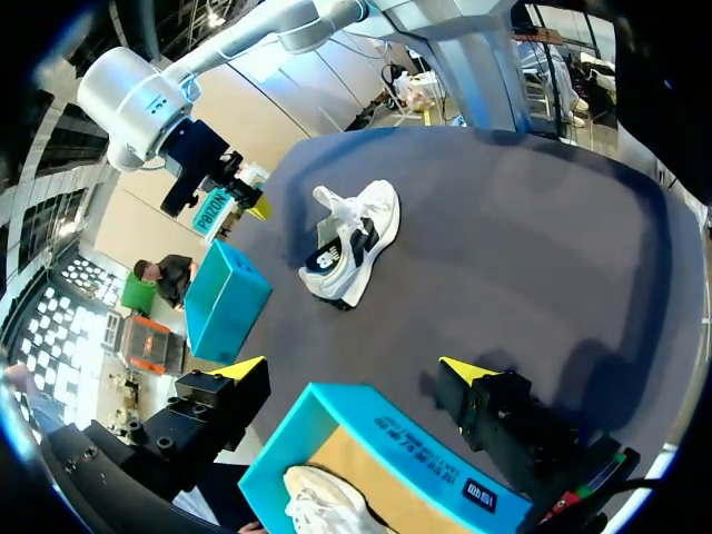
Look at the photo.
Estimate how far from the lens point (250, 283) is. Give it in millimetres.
about 600 millimetres

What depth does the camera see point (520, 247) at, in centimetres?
about 31.6 centimetres

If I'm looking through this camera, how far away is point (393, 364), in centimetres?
about 36.9 centimetres

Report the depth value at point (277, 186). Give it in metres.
about 0.989 metres

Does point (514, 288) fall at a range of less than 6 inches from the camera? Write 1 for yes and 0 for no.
0

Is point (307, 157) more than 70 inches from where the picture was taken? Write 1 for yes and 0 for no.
0

